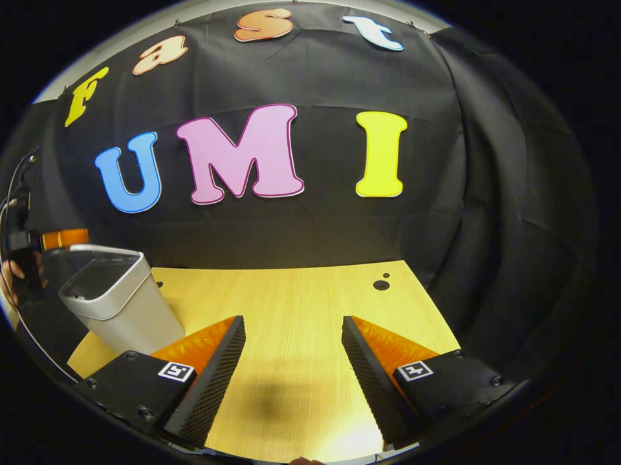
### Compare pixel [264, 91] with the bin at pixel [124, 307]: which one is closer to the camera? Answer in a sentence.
It looks like the bin at pixel [124, 307] is nearer.

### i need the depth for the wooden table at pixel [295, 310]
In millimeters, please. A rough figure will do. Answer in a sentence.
It's 564 millimeters away.

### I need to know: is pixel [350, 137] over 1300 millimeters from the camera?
No.

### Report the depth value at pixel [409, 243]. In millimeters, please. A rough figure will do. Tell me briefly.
Looks like 739 millimeters.

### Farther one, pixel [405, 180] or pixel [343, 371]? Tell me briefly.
Pixel [405, 180].

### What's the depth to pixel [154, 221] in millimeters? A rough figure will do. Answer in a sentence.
Pixel [154, 221] sits about 605 millimeters away.

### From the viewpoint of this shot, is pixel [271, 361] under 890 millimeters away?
Yes.

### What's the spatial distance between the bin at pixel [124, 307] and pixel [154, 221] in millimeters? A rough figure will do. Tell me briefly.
473 millimeters

